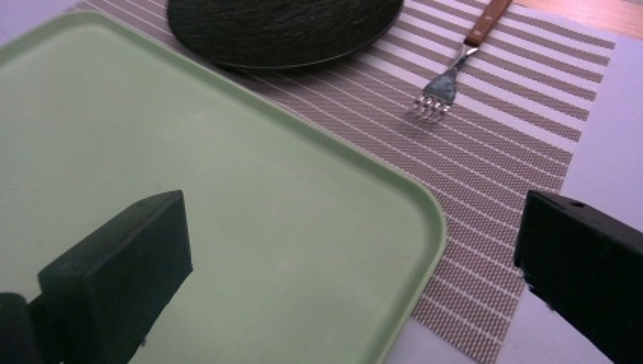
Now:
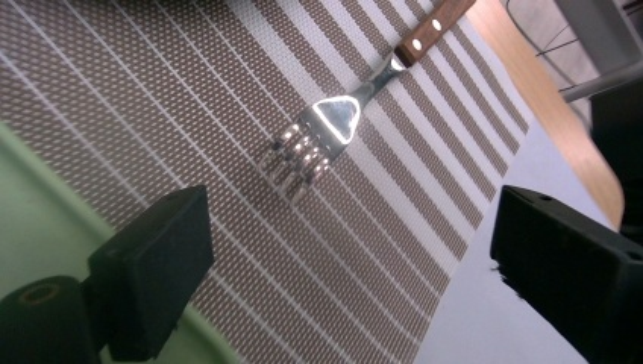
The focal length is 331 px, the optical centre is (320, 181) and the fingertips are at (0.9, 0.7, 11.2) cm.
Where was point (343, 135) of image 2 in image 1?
[449, 95]
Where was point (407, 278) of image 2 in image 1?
[531, 158]
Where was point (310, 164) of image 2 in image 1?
[435, 114]
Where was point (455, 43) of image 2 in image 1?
[511, 22]
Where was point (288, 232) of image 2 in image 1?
[436, 147]
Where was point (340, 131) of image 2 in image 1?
[446, 93]
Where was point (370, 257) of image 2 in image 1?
[496, 150]
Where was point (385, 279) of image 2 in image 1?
[513, 160]
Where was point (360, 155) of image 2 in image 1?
[465, 102]
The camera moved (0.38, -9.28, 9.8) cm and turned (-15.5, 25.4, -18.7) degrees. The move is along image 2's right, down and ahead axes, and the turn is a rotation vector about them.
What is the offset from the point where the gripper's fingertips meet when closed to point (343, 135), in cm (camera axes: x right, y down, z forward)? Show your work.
In image 1: (449, 95)
Lens distortion: small
With the camera's turn undone = (449, 95) rotated by (15.5, -25.4, 18.7) degrees = (338, 27)
Parallax in y = 27 − 135 = -108 px
Pixels from centre = 27 − 181 = -154 px
Depth = (focal length × move down − pixels from centre × move ahead) ÷ parallax = (331 × (-9.28) − (-154) × 9.8) ÷ (-108) = (-3071.68 − (-1509.2)) ÷ (-108) = -1562.48 ÷ (-108) = 14.5 cm
Right of the camera = (x − centre x) × depth ÷ focal length = (343 − 320) × 14.5 ÷ 331 = 1.0 cm
Down from the camera = (y − centre y) × depth ÷ focal length = (135 − 181) × 14.5 ÷ 331 = -2.0 cm
Offset = (right, down, depth) − fingertips = (1.0, -2.0, 14.5) − (0.9, 0.7, 11.2) = (0.1, -2.7, 3.3) cm
Would the fingertips close on that exact spot? no
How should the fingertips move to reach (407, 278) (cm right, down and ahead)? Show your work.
In image 1: (531, 158)
Lens distortion: small
With the camera's turn undone = (531, 158) rotated by (15.5, -25.4, 18.7) degrees = (376, 115)
Parallax in y = 115 − 278 = -163 px
Pixels from centre = 115 − 181 = -66 px
Depth = (focal length × move down − pixels from centre × move ahead) ÷ parallax = (331 × (-9.28) − (-66) × 9.8) ÷ (-163) = (-3071.68 − (-646.8)) ÷ (-163) = -2424.88 ÷ (-163) = 14.9 cm
Right of the camera = (x − centre x) × depth ÷ focal length = (407 − 320) × 14.9 ÷ 331 = 3.9 cm
Down from the camera = (y − centre y) × depth ÷ focal length = (278 − 181) × 14.9 ÷ 331 = 4.4 cm
Offset = (right, down, depth) − fingertips = (3.9, 4.4, 14.9) − (0.9, 0.7, 11.2) = (3.0, 3.7, 3.7) cm
Would the fingertips close on that exact spot? no
